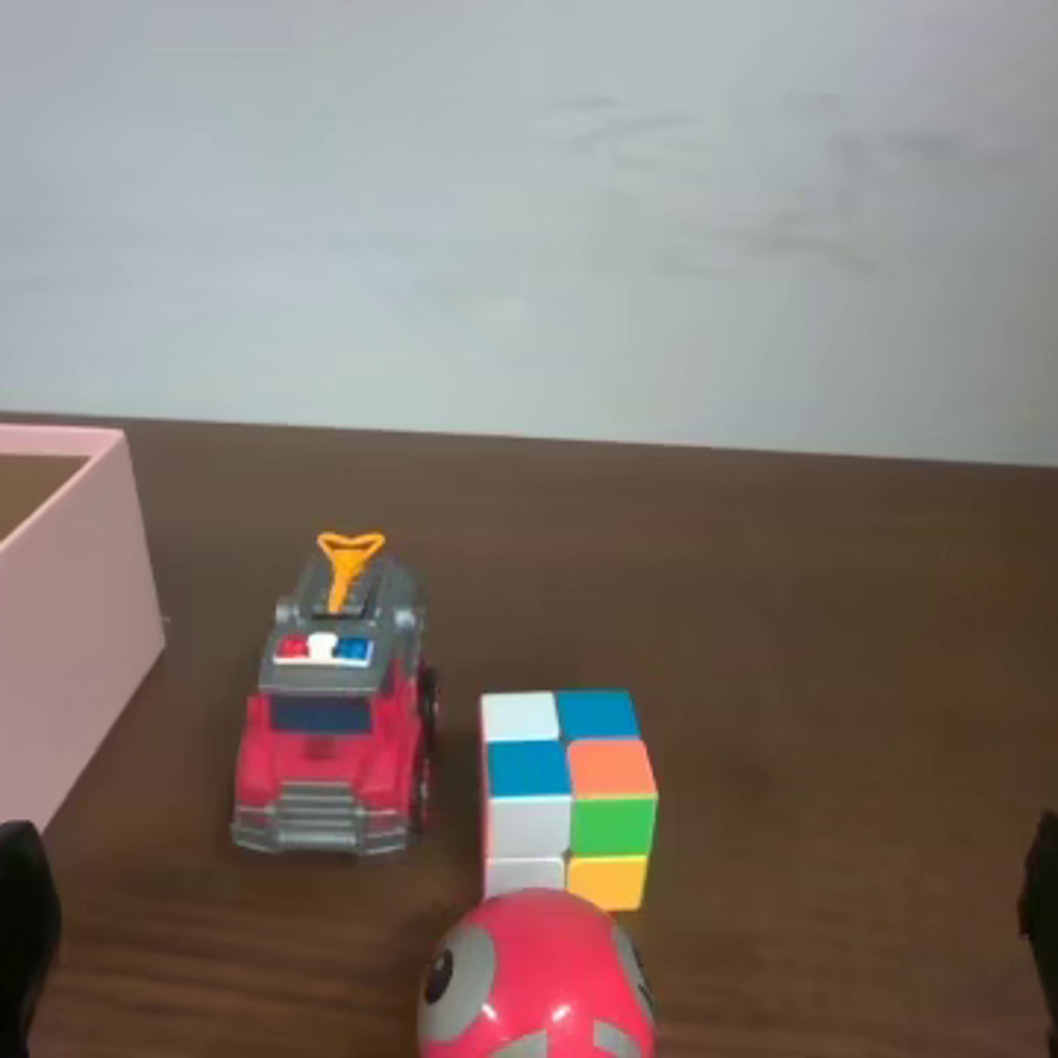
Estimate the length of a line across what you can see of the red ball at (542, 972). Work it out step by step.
Real size ≈ 5.1 cm
Opposite edges: (430, 972), (642, 972)
Apparent size = 642 - 430 = 212 px
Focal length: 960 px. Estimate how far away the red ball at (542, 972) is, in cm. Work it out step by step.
Distance from the camera = focal length · real size / apparent size = 960 · 5.1 / 212 = 23.1 cm
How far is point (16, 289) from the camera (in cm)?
61.8
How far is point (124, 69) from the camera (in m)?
0.547
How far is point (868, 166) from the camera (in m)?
0.532
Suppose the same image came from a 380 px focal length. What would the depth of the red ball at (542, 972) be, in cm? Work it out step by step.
Distance from the camera = focal length · real size / apparent size = 380 · 5.1 / 212 = 9.1 cm
